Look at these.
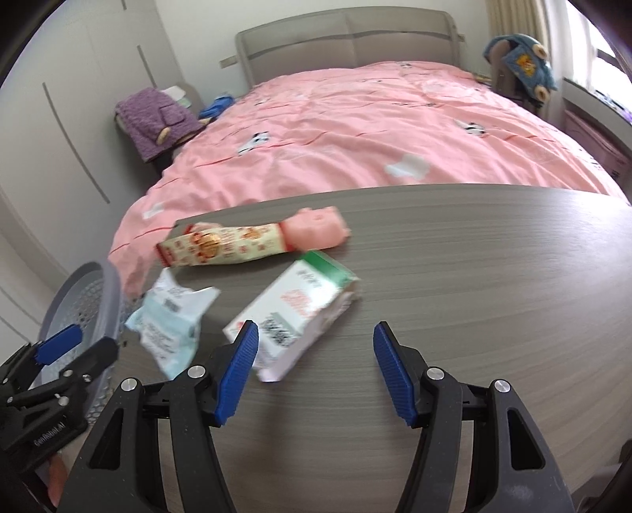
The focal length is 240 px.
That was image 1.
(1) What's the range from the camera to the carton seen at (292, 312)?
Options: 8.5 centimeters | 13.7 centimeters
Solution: 13.7 centimeters
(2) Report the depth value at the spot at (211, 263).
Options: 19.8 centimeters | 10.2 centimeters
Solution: 19.8 centimeters
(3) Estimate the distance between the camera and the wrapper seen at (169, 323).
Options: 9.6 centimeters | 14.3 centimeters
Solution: 14.3 centimeters
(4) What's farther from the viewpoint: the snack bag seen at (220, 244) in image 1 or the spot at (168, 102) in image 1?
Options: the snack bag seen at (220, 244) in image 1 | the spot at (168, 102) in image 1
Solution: the spot at (168, 102) in image 1
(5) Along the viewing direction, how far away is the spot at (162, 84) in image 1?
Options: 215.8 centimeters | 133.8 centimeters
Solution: 133.8 centimeters
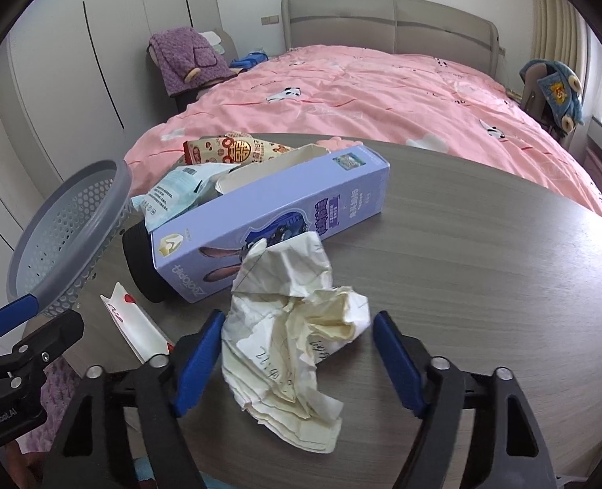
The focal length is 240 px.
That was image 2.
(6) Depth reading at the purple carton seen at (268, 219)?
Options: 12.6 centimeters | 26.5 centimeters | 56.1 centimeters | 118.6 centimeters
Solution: 12.6 centimeters
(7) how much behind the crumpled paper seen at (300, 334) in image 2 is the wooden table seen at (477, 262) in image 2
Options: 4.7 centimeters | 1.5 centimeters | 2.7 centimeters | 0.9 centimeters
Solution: 4.7 centimeters
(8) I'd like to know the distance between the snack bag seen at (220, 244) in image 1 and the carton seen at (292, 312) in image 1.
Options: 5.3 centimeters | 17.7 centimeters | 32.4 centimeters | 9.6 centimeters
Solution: 9.6 centimeters
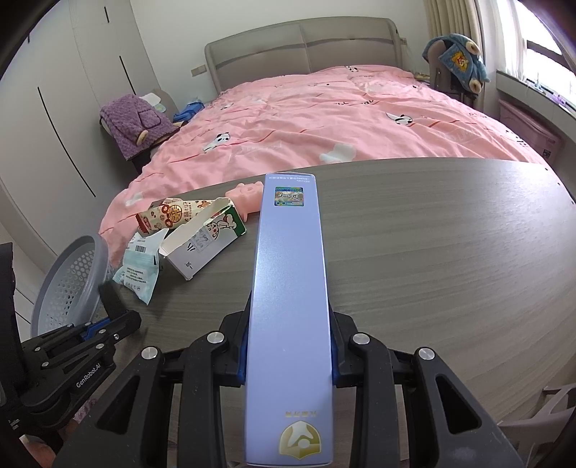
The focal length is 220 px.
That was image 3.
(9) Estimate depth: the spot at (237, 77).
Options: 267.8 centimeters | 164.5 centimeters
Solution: 164.5 centimeters
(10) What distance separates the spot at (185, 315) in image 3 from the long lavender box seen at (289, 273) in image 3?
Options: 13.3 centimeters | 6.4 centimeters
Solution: 13.3 centimeters
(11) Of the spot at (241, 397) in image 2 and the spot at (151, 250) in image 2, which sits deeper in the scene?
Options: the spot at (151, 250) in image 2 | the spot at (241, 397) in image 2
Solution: the spot at (151, 250) in image 2
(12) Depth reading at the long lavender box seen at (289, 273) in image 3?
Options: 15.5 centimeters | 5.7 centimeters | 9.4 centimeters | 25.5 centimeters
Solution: 9.4 centimeters
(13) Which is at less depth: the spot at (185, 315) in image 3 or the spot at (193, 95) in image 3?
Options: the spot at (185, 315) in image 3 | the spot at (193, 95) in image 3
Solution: the spot at (185, 315) in image 3
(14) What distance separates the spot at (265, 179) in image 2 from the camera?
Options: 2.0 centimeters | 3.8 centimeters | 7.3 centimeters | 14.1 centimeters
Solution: 14.1 centimeters
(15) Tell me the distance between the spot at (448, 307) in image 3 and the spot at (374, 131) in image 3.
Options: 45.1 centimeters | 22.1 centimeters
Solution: 45.1 centimeters
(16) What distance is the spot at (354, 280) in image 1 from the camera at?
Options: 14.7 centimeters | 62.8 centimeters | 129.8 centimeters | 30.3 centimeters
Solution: 14.7 centimeters
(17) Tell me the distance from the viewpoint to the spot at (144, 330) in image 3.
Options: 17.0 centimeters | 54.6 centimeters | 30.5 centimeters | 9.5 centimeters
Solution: 17.0 centimeters
